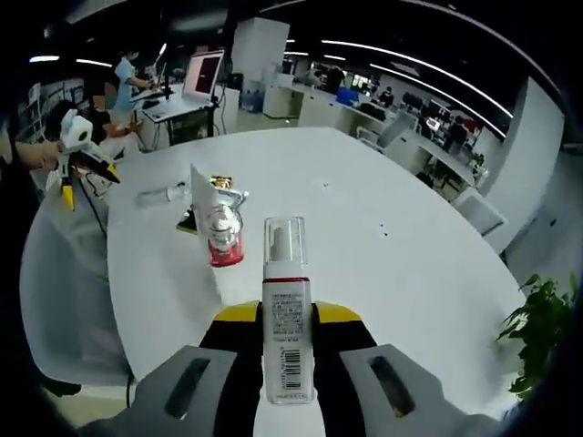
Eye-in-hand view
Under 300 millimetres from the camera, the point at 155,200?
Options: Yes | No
No
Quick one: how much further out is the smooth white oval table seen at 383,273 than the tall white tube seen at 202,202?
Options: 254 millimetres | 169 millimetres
169 millimetres
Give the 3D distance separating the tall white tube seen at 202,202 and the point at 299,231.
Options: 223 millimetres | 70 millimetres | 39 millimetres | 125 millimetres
125 millimetres
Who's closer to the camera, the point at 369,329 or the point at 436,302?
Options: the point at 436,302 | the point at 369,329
the point at 369,329
